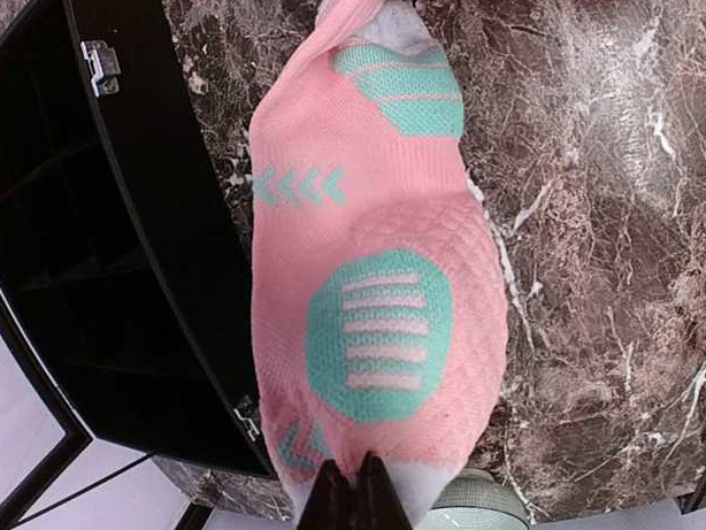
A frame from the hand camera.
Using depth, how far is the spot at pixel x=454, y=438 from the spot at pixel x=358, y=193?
about 8.0 centimeters
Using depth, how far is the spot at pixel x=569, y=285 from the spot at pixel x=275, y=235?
about 18.0 centimeters
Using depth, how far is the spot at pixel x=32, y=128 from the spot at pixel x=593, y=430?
about 48.2 centimeters
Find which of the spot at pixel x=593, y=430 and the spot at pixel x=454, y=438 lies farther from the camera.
the spot at pixel x=593, y=430
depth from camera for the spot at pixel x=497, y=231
about 21.0 centimeters
